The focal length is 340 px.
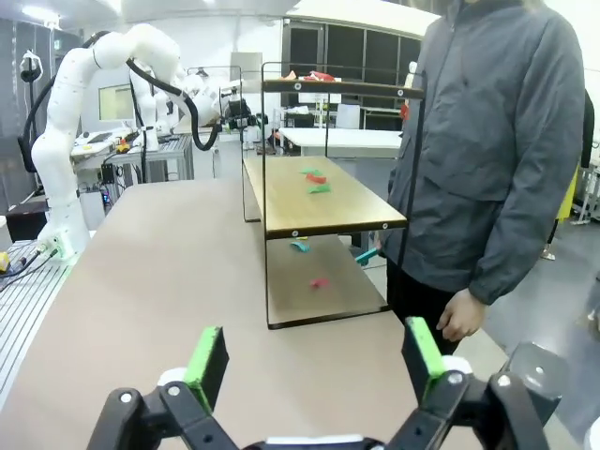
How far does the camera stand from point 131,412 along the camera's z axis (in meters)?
0.082

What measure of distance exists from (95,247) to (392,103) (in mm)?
7585

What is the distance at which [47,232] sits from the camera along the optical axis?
0.848 metres

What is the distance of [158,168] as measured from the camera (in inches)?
91.13

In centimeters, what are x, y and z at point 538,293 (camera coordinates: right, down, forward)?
(167.4, 42.4, 193.8)

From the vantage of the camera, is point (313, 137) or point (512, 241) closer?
point (512, 241)

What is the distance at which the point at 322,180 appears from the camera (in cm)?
61.5

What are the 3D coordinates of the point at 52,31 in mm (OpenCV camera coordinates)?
(-4031, -3278, 3651)

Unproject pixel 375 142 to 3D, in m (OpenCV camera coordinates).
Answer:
(0.464, -0.563, 2.011)

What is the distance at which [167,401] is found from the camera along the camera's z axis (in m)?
0.089

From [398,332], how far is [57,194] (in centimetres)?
96.3

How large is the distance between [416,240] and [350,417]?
15.78 inches

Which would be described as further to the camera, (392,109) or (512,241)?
(392,109)

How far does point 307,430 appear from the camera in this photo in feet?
1.099

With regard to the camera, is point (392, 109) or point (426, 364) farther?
point (392, 109)

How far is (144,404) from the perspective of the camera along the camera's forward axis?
90mm

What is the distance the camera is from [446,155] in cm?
55.0

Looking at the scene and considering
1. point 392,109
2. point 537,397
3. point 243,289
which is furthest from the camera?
point 392,109

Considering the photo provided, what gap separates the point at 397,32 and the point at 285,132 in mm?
5924

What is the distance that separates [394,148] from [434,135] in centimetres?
146.0

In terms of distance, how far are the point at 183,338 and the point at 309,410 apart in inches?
8.44

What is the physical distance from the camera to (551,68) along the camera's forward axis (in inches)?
14.41

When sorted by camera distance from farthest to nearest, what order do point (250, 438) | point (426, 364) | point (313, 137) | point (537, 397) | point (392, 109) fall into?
point (392, 109) → point (313, 137) → point (537, 397) → point (250, 438) → point (426, 364)
